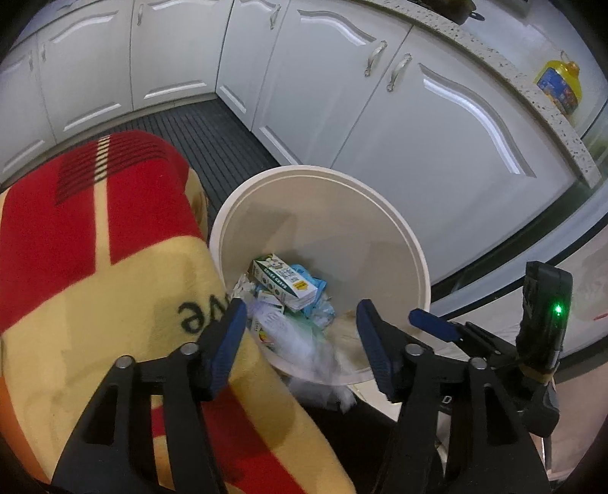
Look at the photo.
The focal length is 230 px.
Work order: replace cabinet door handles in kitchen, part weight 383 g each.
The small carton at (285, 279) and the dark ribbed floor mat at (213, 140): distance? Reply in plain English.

Just about 809 mm.

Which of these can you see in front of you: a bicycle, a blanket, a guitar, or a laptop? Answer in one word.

Blanket

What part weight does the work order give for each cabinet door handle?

383 g each

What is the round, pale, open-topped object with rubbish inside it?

It is a waste bin.

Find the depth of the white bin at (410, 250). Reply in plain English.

The white bin at (410, 250) sits about 298 mm away.

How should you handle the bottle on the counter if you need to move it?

Grip it gently around the body and keep it upright so nothing spills.

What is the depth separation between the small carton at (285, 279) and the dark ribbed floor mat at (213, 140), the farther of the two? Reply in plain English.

Roughly 503 mm.

